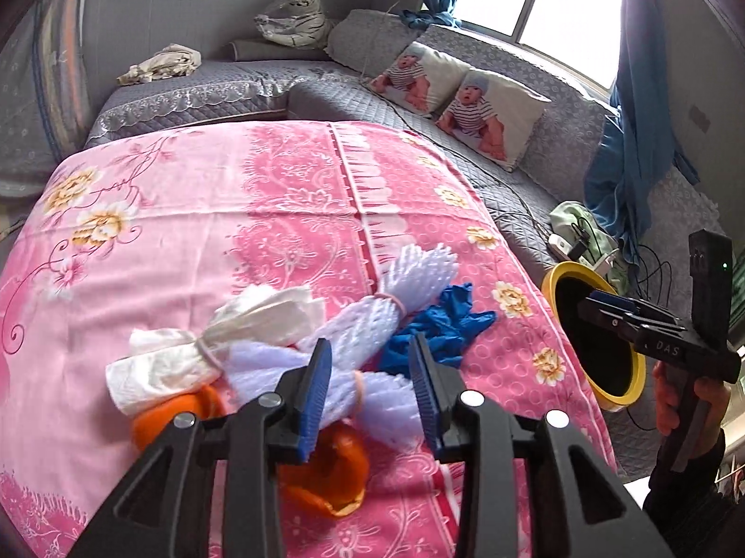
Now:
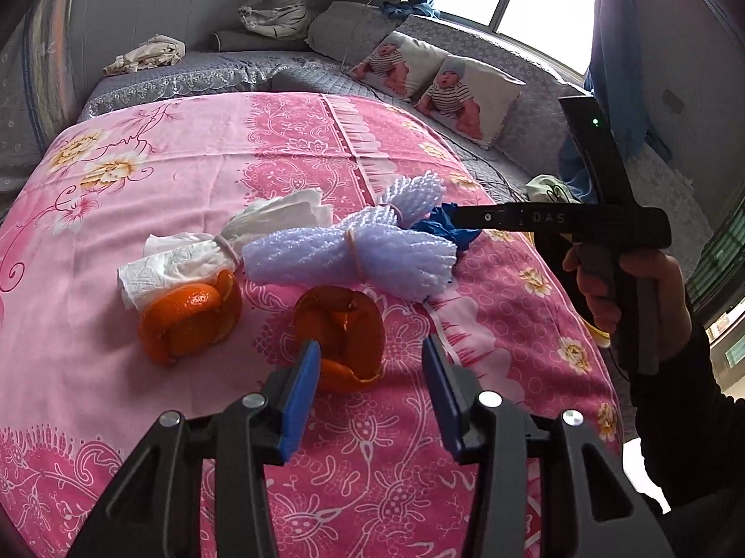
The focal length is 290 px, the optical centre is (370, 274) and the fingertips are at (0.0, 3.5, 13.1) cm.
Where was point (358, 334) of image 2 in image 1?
[339, 470]
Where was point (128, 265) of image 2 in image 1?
[115, 365]
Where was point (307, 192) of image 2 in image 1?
[295, 290]
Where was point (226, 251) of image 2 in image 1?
[208, 360]
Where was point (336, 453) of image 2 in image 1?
[317, 556]
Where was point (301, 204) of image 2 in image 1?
[288, 304]
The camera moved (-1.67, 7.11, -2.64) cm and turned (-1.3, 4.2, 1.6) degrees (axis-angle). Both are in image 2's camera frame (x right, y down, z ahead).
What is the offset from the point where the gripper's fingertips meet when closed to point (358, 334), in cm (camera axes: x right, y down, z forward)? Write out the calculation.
In image 1: (339, 470)
Lens distortion: too large to triangulate
Estimated depth ≈ 15.8 cm
Right of the camera = (x − centre x) × depth / focal length = (358 − 370) × 15.8 / 290 = -0.7 cm
Down from the camera = (y − centre y) × depth / focal length = (334 − 274) × 15.8 / 290 = 3.3 cm
From the fingertips = (right, down, depth) − fingertips = (-0.7, 3.3, 15.8) − (0.0, 3.5, 13.1) = (-0.7, -0.2, 2.7) cm
Between the fingers? no
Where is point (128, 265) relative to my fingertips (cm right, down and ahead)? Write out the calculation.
In image 1: (115, 365)
Lens distortion: too large to triangulate
Estimated depth ≈ 14.4 cm
Right of the camera ≈ -16.2 cm
Down from the camera ≈ -0.6 cm
From the fingertips = (right, down, depth) − fingertips = (-16.2, -0.6, 14.4) − (0.0, 3.5, 13.1) = (-16.2, -4.1, 1.3) cm
Between the fingers? no
